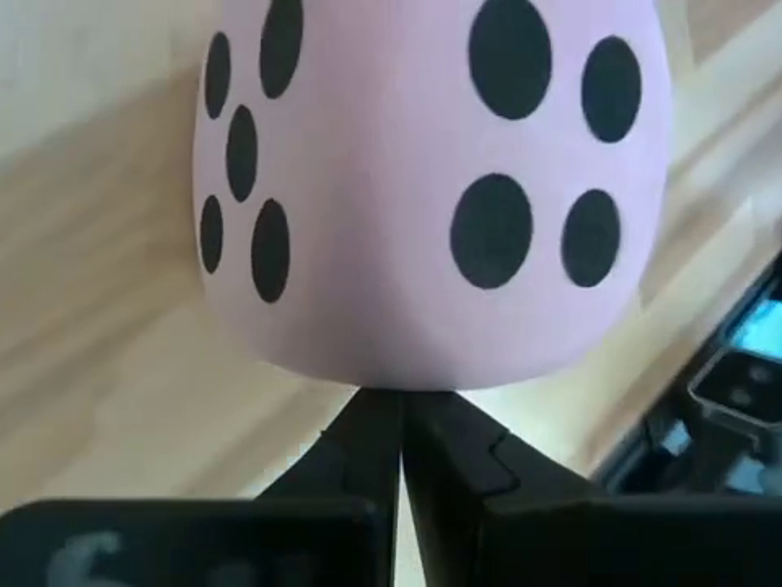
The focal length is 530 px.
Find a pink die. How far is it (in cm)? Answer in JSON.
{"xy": [434, 132], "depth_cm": 7.2}
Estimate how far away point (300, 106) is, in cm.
7.7
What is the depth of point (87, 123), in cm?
11.9
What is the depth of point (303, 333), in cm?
8.6
